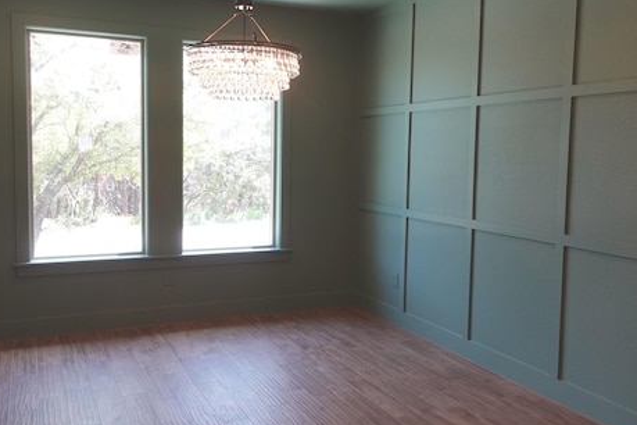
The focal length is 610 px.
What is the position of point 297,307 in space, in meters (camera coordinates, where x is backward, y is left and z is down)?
(-5.35, 0.18, 0.83)

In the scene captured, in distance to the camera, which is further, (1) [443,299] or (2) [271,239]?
(2) [271,239]

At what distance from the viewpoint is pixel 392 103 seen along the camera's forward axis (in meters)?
4.89

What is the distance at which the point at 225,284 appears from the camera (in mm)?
5087

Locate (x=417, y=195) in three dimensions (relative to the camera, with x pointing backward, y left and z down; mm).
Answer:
(-4616, -748, -132)

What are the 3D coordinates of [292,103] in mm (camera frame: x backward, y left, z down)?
(-5177, 225, -932)

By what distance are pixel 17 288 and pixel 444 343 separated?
3110 mm

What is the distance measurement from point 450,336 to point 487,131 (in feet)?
4.78

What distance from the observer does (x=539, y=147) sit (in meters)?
3.53

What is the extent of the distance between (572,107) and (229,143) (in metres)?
2.76

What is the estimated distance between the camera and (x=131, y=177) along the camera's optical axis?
4742 millimetres

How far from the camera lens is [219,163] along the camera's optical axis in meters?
5.04

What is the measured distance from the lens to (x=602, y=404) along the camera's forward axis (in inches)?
126

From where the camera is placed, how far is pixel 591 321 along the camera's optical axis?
3252mm

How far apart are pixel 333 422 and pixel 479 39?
2538 millimetres

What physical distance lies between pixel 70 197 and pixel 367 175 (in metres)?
2.42

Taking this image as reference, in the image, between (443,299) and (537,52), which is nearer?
(537,52)

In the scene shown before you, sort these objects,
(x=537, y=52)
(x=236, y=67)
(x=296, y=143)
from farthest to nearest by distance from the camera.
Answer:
(x=296, y=143) > (x=537, y=52) > (x=236, y=67)

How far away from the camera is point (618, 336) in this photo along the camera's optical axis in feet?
10.2

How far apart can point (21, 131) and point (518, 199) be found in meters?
3.42

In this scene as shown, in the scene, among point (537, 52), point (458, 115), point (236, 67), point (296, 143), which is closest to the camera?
point (236, 67)

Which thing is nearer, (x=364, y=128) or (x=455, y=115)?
(x=455, y=115)

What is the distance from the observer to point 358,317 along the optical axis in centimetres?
514
